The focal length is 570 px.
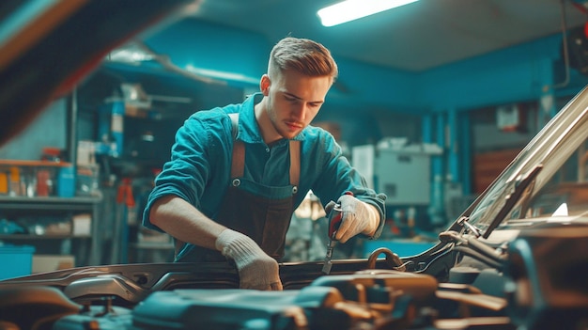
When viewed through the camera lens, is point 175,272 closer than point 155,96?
Yes

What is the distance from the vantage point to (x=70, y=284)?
1.23 metres

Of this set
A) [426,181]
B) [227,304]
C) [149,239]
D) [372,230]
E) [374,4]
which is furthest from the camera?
[426,181]

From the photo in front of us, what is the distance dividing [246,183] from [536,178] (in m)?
0.88

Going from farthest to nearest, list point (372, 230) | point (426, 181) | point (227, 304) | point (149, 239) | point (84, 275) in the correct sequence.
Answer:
point (426, 181) → point (149, 239) → point (372, 230) → point (84, 275) → point (227, 304)

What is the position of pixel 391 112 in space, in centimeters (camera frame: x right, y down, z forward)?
(132, -71, 767)

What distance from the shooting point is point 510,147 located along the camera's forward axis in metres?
6.71

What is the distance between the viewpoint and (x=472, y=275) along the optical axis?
1.24 meters

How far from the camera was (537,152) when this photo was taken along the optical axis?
1573 mm

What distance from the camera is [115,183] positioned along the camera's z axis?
17.7ft

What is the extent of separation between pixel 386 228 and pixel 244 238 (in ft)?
16.4

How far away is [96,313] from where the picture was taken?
1029 millimetres

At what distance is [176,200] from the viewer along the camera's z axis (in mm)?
1603

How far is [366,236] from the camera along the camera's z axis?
1.85m

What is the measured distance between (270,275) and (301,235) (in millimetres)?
4092

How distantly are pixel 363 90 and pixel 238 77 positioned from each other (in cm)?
225

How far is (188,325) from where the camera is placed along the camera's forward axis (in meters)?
0.85

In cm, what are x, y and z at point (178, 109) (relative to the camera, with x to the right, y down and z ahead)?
(-113, -55, 557)

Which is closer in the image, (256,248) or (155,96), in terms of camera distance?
(256,248)

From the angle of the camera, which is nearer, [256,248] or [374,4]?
[256,248]

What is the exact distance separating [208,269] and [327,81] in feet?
2.51

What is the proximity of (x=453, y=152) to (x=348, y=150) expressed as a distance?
4.73 ft

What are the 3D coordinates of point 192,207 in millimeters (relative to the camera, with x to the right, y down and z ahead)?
(-289, 120, 1603)
